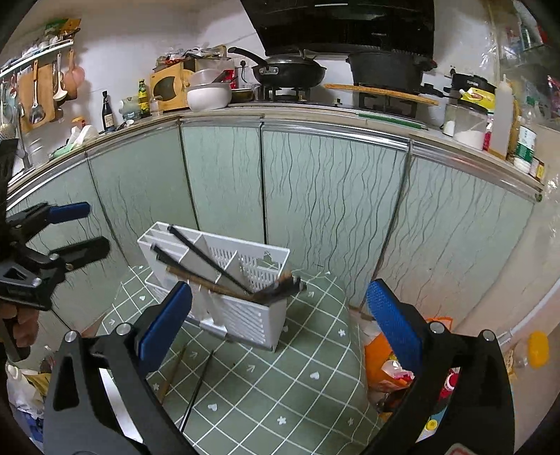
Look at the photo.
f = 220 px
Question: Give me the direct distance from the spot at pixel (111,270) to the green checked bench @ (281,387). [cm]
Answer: around 86.2 cm

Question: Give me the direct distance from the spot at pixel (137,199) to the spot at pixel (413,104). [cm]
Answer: around 116.5 cm

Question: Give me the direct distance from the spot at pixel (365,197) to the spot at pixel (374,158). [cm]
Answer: around 11.7 cm

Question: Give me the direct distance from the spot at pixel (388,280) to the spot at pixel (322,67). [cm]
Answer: around 85.8 cm

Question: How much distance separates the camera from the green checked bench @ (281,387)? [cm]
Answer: around 28.5 cm

